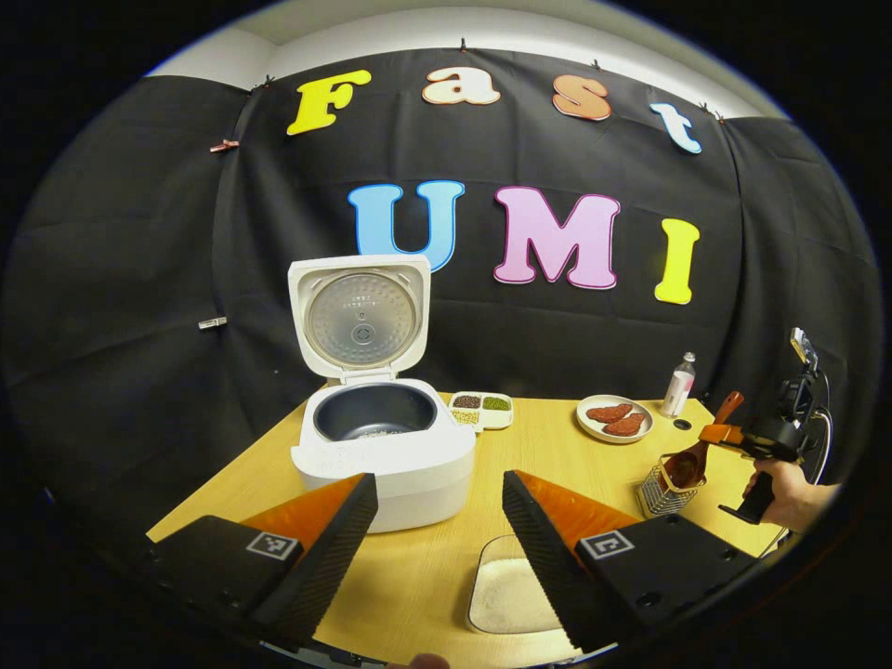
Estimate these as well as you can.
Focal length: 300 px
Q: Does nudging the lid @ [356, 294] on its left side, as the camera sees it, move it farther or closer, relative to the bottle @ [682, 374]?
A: closer
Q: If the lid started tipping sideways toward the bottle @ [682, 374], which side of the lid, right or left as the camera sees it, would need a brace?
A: right
